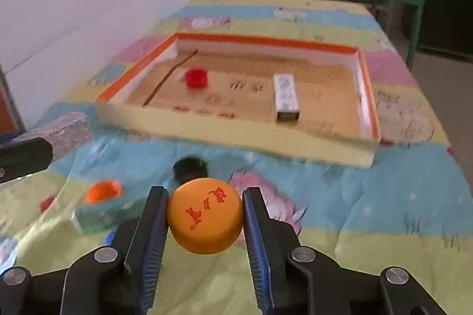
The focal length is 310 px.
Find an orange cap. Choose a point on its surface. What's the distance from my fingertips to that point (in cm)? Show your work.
Where the fingertips would meet: pixel (210, 200), depth ≈ 12.9 cm
Orange cap: pixel (203, 214), depth ≈ 11.1 cm
Forward = object depth - fingertip depth = 11.1 - 12.9 = -1.8 cm
Right of the fingertips ≈ -0.3 cm
Down from the fingertips ≈ 0.0 cm
Distance = √(forward² + right² + down²) = √((-1.8)² + (-0.3)² + 0.0²) = 1.8 cm
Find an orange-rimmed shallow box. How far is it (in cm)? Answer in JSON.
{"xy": [345, 101], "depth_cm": 35.0}
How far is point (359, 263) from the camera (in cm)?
18.3
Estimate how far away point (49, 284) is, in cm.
6.9
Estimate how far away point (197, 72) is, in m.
0.403
